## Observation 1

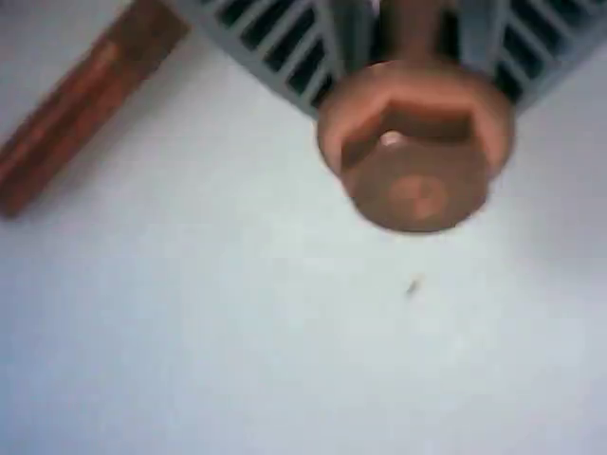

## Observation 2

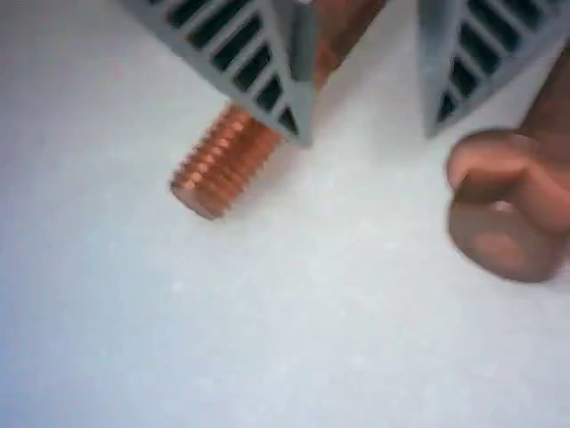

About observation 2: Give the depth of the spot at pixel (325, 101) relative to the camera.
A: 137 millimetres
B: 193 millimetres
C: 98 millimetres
A

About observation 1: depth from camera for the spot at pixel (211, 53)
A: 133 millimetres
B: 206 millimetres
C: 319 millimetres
A

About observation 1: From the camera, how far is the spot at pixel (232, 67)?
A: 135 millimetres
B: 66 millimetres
A

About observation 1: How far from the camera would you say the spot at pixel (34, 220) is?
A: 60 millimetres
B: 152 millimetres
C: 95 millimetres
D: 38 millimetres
B

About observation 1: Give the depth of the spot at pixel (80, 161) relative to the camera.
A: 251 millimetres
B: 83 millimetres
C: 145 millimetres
C

